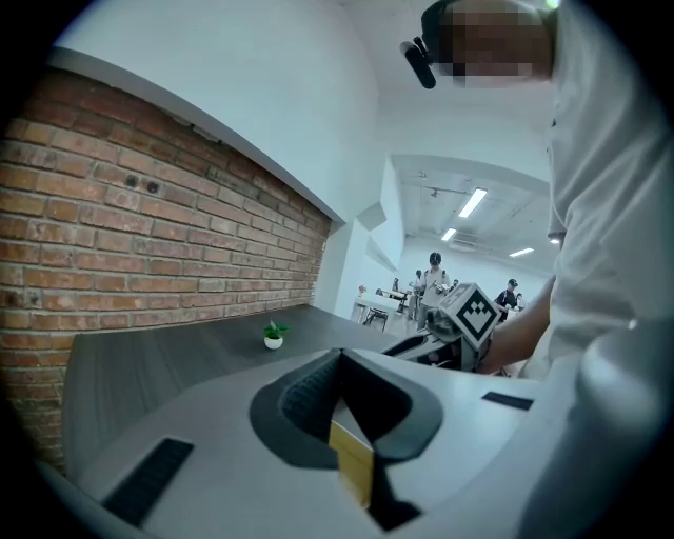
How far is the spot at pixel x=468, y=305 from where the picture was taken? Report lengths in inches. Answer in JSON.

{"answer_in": 6.8}

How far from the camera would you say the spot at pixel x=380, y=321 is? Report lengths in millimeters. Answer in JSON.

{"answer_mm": 3392}

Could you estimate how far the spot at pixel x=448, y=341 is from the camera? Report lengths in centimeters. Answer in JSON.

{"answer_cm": 17.4}

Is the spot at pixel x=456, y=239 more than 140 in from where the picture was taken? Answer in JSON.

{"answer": true}

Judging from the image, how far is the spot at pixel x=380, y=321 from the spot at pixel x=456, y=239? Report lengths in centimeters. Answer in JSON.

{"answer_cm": 384.8}

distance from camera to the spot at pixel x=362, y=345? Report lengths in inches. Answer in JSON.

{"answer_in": 27.3}

